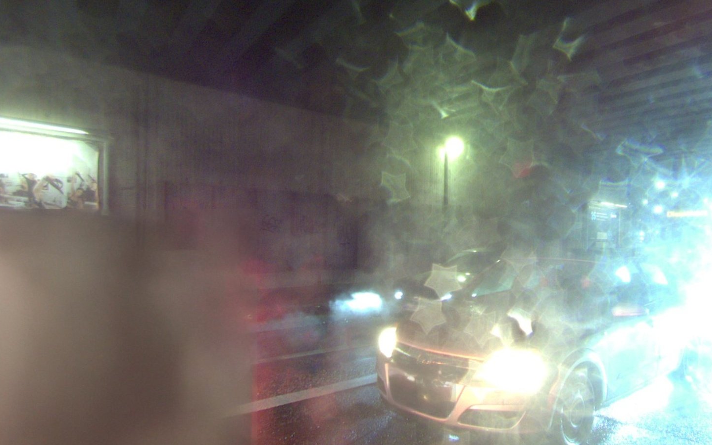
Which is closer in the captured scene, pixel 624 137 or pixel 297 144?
pixel 297 144

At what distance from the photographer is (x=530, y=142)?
18981 mm

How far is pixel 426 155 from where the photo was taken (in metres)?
16.0

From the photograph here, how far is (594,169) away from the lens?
24.7m

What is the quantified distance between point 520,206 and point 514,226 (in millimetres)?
906

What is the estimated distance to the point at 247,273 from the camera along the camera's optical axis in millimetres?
12000

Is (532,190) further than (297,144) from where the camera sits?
Yes

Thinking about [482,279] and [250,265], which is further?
[250,265]

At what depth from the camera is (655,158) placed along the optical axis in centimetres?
2167

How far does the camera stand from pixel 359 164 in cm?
1418

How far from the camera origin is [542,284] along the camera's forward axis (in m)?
5.22

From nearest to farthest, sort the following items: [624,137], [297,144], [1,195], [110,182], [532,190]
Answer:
[1,195]
[110,182]
[297,144]
[624,137]
[532,190]

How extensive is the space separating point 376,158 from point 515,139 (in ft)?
22.6

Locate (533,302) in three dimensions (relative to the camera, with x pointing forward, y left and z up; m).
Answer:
(5.23, -1.97, -0.85)

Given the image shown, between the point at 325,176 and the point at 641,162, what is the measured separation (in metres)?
18.0

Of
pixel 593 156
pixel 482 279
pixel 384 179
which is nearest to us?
pixel 482 279

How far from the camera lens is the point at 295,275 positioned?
12.8 meters

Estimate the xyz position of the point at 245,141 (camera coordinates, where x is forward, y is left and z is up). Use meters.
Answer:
(12.03, 2.64, 1.86)

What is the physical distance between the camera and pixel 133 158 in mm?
10476

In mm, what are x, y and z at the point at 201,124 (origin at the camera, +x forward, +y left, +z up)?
(11370, 3486, 2123)

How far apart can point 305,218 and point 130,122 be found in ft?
15.0

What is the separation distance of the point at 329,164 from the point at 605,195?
56.7 feet

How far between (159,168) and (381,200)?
251 inches
